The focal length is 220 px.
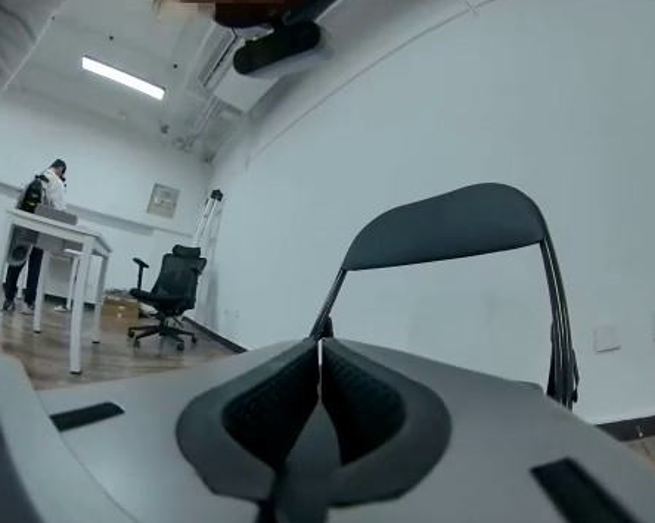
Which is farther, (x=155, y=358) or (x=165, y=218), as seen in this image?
(x=165, y=218)

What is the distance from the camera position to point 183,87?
1.876m

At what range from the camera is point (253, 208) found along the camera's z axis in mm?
2010

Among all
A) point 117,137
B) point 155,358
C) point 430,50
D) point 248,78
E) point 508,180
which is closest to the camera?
point 508,180

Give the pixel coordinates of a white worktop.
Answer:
(64,236)

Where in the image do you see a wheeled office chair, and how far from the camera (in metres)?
(170, 283), 2.013 metres

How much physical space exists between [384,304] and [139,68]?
3.889m

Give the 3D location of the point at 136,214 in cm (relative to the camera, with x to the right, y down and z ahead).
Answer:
(-294.0, -62.5, 268.5)

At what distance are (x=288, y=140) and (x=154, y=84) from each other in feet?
6.320

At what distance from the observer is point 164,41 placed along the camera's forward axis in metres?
1.444

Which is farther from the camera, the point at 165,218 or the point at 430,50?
the point at 165,218

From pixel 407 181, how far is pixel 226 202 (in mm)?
2334

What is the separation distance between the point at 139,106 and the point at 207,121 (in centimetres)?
121.6

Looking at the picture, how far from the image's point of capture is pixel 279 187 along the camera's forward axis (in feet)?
5.669

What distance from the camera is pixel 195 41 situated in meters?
1.560

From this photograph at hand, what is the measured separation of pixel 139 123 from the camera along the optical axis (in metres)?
2.500

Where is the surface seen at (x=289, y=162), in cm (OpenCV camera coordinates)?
(-30.5, -80.2, 166.8)

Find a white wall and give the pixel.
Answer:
(552, 69)

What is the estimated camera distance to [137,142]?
258.7 centimetres

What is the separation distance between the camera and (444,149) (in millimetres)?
845

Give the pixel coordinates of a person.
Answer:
(49,195)
